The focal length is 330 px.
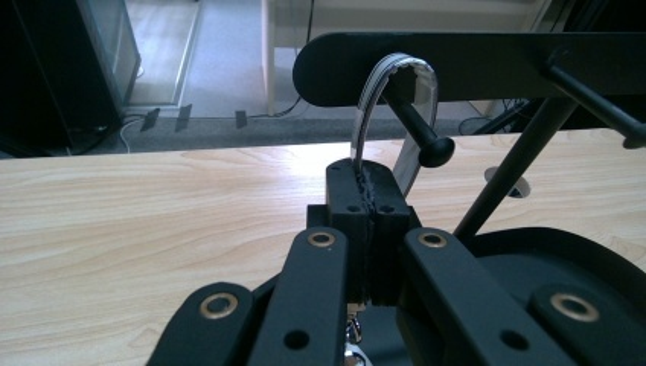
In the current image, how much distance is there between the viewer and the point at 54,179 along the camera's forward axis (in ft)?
0.964

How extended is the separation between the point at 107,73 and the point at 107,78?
0.061ft

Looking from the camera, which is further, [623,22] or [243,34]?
[243,34]

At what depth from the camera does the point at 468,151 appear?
0.394 meters

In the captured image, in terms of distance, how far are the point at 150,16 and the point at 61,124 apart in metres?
1.559

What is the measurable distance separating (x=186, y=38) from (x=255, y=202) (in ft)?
6.791

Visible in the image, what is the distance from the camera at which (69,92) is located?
1072 mm

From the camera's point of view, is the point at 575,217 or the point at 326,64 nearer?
the point at 326,64

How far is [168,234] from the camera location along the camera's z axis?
26.6 cm

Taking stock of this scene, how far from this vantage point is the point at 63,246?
9.75 inches

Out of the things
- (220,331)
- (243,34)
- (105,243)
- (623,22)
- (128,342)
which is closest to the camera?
(220,331)

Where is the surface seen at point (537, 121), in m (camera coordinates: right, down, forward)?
(0.100, -0.029, 0.153)

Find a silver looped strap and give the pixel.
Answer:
(363, 107)

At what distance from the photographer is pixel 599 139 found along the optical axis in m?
0.452

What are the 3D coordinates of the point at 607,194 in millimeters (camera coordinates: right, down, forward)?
(317, 12, 366)

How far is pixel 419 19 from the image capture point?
1.330m

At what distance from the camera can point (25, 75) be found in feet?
2.930

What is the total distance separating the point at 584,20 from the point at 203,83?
1.570 m
